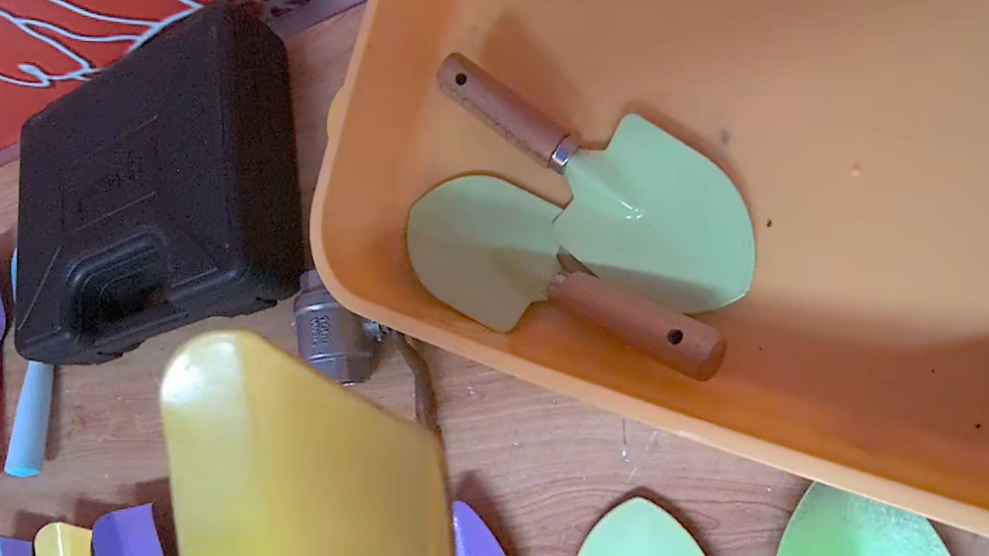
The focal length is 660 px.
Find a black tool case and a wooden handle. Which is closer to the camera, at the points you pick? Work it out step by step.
Black tool case: pixel (159, 184), depth ≈ 43.3 cm
Wooden handle: pixel (670, 336), depth ≈ 29.4 cm
Comparison: 29.4 < 43.3
Closer: wooden handle
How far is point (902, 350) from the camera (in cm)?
27.7
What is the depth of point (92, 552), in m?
0.476
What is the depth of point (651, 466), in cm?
32.0
